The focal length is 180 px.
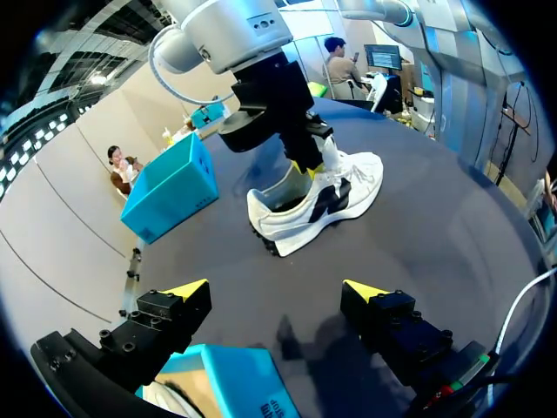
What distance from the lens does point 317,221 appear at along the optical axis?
1.003ft

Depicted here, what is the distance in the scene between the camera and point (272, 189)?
1.028 feet

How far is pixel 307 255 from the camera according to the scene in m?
0.31

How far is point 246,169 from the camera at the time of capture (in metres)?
0.56

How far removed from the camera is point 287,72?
0.490ft

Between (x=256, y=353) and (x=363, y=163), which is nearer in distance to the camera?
(x=256, y=353)

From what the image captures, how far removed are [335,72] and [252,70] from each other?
1.99 metres

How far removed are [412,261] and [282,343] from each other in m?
0.24

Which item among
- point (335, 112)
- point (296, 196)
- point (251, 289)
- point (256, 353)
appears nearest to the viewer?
point (256, 353)

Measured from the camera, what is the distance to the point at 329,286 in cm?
26.2

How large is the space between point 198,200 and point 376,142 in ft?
1.75

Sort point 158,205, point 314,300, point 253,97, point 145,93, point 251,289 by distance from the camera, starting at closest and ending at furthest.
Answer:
point 253,97
point 314,300
point 251,289
point 158,205
point 145,93

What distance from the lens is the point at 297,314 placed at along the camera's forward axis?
24.8cm

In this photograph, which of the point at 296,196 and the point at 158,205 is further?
the point at 158,205

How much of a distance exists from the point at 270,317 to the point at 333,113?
723mm

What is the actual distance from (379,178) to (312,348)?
1.025 ft

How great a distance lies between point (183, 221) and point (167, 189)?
12.2cm

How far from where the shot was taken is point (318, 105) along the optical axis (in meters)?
0.75

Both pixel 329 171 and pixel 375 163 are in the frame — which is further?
pixel 375 163

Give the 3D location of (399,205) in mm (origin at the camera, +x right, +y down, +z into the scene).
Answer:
(236, -14, 300)

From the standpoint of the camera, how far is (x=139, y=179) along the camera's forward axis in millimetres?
597

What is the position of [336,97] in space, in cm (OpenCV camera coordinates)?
(67.7, -132.7, 172.0)

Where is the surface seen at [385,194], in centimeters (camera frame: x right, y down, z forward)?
(22.0, -3.8, 32.8)
